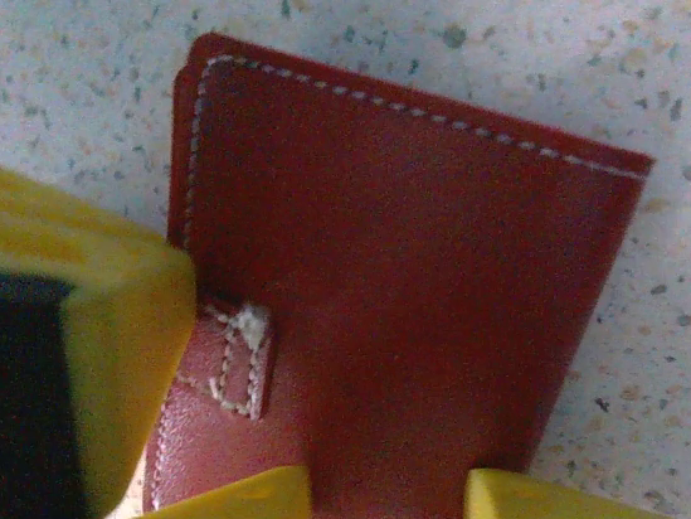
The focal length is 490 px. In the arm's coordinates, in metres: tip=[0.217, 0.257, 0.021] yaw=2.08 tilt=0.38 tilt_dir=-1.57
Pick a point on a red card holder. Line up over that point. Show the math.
Red card holder: pixel (403, 248)
Where the gripper would land: (391, 490)
Error right in the image: about 0.004 m
Error up in the image: about 0.047 m
Image right, in the arm's axes = (cos(yaw), sin(yaw)) = (cos(2.08), sin(2.08)) = (-0.487, 0.873)
Image up, in the arm's axes = (-sin(yaw), cos(yaw)) = (-0.873, -0.487)
Move = error right * image right + error up * image up = 0.004 * (-0.487, 0.873) + 0.047 * (-0.873, -0.487) = (-0.043, -0.019) m
New position = tip + move = (0.217, 0.257) + (-0.043, -0.019) = (0.174, 0.238) m
Length of the move = sqrt((-0.043)^2 + (-0.019)^2) = 0.047 m
Lined up before moving (within 0.02 m)? 0.047 >= 0.02, so no
